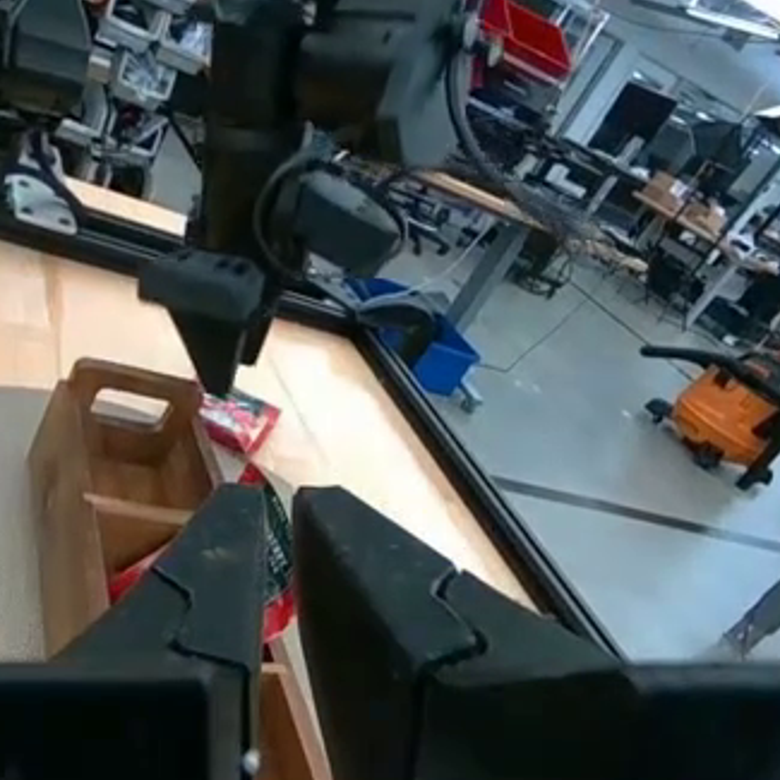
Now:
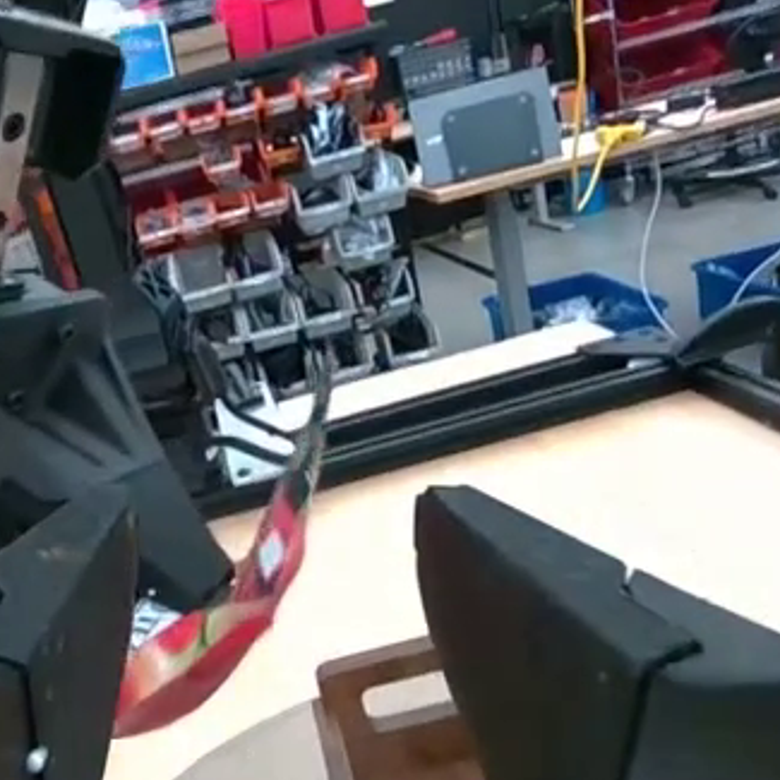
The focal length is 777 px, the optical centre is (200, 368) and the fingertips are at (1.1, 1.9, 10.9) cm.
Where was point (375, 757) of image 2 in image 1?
[89, 435]
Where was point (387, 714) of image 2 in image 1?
[107, 410]
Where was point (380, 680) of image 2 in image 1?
[117, 386]
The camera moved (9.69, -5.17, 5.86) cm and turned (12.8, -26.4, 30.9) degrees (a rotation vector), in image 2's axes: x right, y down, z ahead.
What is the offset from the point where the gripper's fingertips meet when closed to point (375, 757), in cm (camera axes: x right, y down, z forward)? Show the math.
Match in image 1: (89, 435)
Lens distortion: small
Corrected for the turn = (89, 435) rotated by (-12.8, 26.4, -30.9) degrees = (551, 570)
Disparity in y = 570 - 757 = -187 px
Pixels from centre = 570 - 368 = 202 px
Depth = (focal length * move down - pixels from centre * move ahead) / disparity = (777 * (-5.17) - 202 * 5.86) / (-187) = (-4017.09 - 1183.72) / (-187) = -5200.81 / (-187) = 27.8 cm
Right of the camera = (x - centre x) * depth / focal length = (375 - 200) * 27.8 / 777 = 6.3 cm
Down from the camera = (y - centre y) * depth / focal length = (757 - 368) * 27.8 / 777 = 13.9 cm
From the fingertips = (right, down, depth) - fingertips = (6.3, 13.9, 27.8) - (1.1, 1.9, 10.9) = (5.2, 12.0, 16.9) cm
Is that point where the fingertips would close? no
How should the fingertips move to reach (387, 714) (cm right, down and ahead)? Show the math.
Match in image 1: (107, 410)
Lens distortion: small
Corrected for the turn = (107, 410) rotated by (-12.8, 26.4, -30.9) degrees = (554, 536)
Disparity in y = 536 - 714 = -178 px
Pixels from centre = 536 - 368 = 168 px
Depth = (focal length * move down - pixels from centre * move ahead) / disparity = (777 * (-5.17) - 168 * 5.86) / (-178) = (-4017.09 - 984.48) / (-178) = -5001.57 / (-178) = 28.1 cm
Right of the camera = (x - centre x) * depth / focal length = (387 - 200) * 28.1 / 777 = 6.8 cm
Down from the camera = (y - centre y) * depth / focal length = (714 - 368) * 28.1 / 777 = 12.5 cm
From the fingertips = (right, down, depth) - fingertips = (6.8, 12.5, 28.1) - (1.1, 1.9, 10.9) = (5.7, 10.6, 17.2) cm
Is that point where the fingertips would close? no
